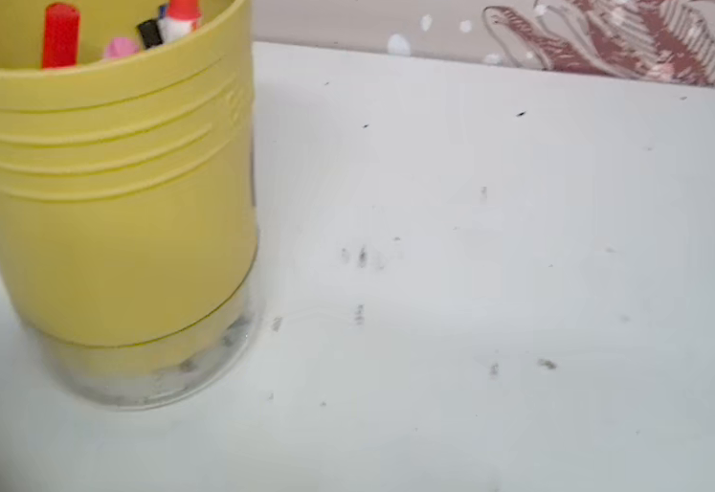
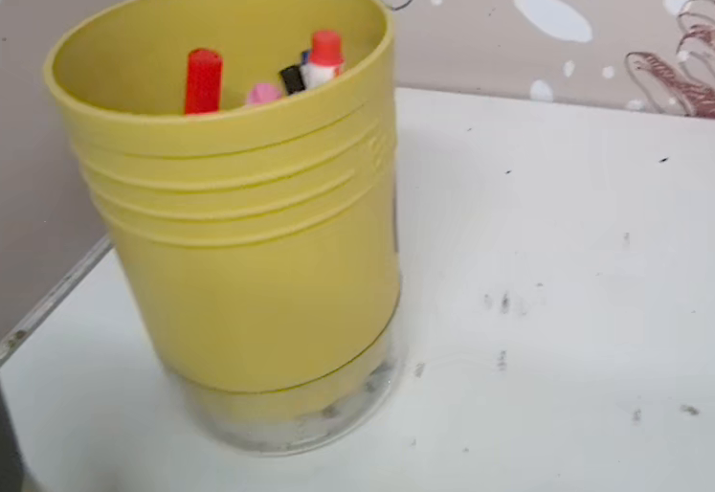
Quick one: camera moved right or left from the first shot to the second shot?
Left.
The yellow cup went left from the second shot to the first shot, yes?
Yes.
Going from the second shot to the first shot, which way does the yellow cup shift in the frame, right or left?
Left.
